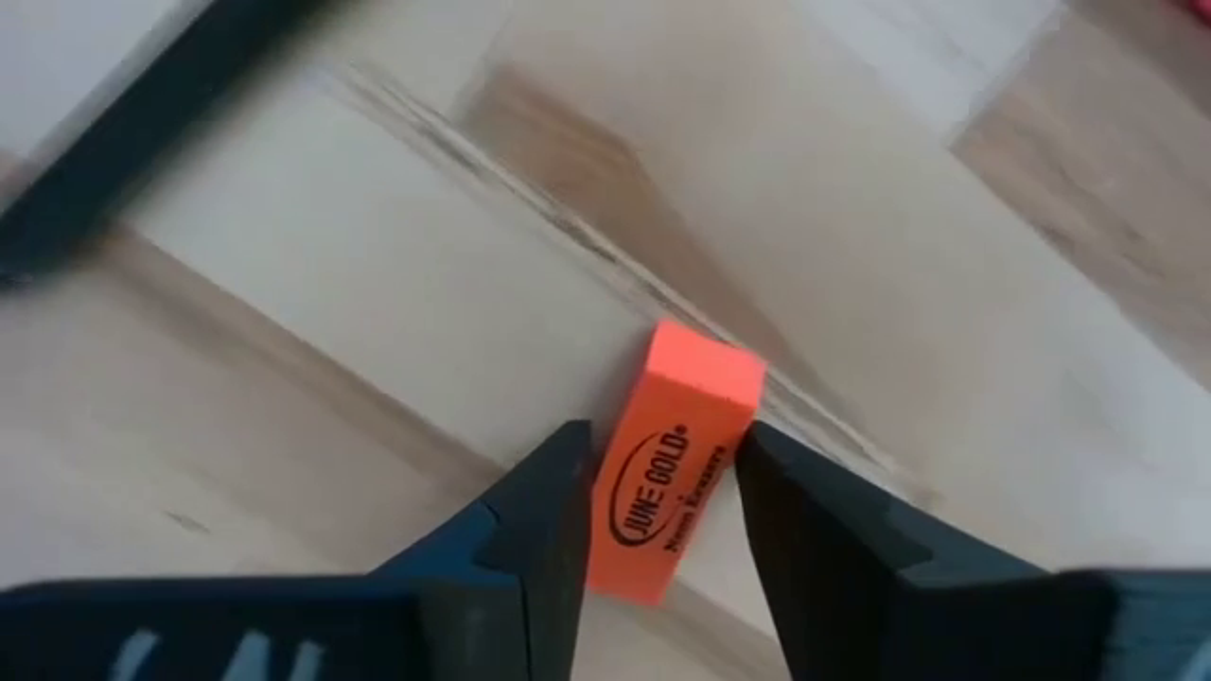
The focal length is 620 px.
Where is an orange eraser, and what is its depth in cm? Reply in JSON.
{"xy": [695, 396], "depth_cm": 9.0}
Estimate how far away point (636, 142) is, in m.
0.083
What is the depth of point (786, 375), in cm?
9.6
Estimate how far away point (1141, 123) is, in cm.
8.8
